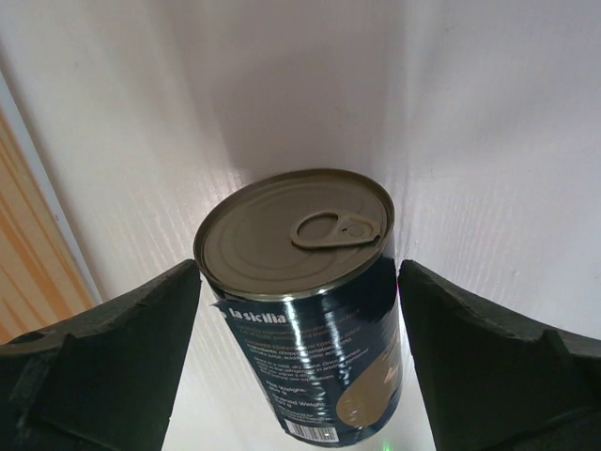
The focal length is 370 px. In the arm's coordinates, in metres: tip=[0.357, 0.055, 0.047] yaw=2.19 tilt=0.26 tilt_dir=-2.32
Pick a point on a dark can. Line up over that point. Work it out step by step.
Dark can: pixel (295, 251)
Spot straight below the gripper: (298, 266)
Error right in the picture ≈ 0.000 m
Error up in the picture ≈ 0.019 m
Picture right, in the arm's axes = (cos(yaw), sin(yaw)) = (cos(2.19), sin(2.19)) = (-0.580, 0.814)
Picture up, in the arm's axes = (-sin(yaw), cos(yaw)) = (-0.814, -0.580)
Move = error right × picture right + error up × picture up = 0.000 × (-0.580, 0.814) + 0.019 × (-0.814, -0.580) = (-0.015, -0.011) m
Goal = tip + move = (0.357, 0.055) + (-0.015, -0.011) = (0.342, 0.044) m
Length of the move = √((-0.015)² + (-0.011)²) = 0.019 m
Lined up already (within 0.02 m)? 0.019 < 0.02, so yes
